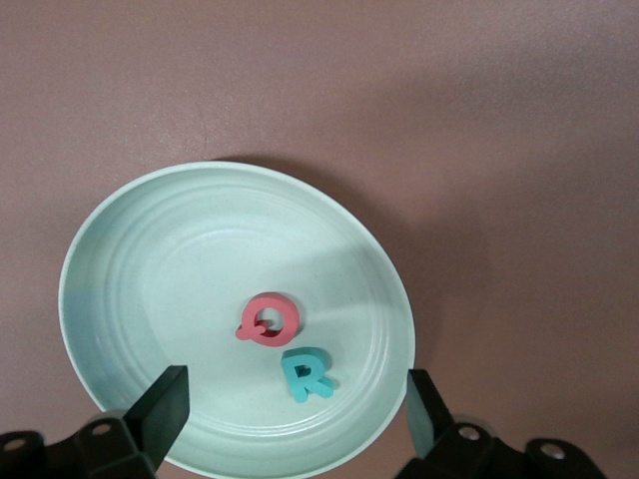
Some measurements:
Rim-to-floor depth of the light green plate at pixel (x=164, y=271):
2.5 cm
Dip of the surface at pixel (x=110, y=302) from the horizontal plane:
23 degrees
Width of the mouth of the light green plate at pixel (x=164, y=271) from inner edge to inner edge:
19.0 cm
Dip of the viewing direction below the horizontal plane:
72 degrees
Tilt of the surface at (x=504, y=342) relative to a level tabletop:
0 degrees
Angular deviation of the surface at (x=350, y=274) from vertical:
79 degrees
